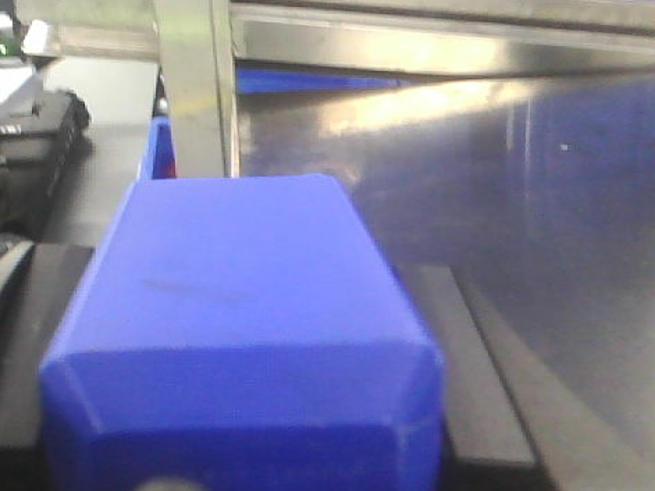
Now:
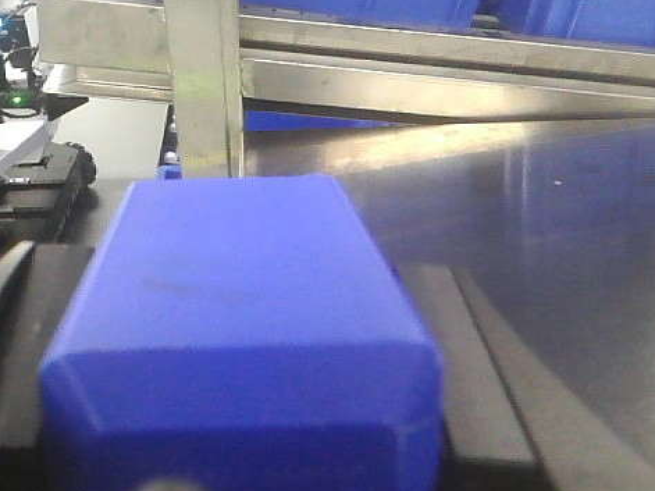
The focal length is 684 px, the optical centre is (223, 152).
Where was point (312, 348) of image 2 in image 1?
moved
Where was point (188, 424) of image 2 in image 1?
moved
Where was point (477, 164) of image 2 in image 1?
[480, 127]
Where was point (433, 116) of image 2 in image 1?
[434, 74]
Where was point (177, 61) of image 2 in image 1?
[163, 20]
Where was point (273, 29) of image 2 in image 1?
out of view
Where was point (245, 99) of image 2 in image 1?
[237, 59]
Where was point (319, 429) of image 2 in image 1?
moved
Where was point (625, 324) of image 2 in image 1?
[631, 304]
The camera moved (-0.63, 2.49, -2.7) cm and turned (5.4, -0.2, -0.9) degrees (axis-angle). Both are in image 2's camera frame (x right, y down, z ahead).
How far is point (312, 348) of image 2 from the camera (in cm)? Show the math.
Same point in image 1: it moved, so can't triangulate
Estimated depth ≈ 7.1 cm
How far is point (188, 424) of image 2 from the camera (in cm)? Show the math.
Same point in image 1: it moved, so can't triangulate
Estimated depth ≈ 7.0 cm
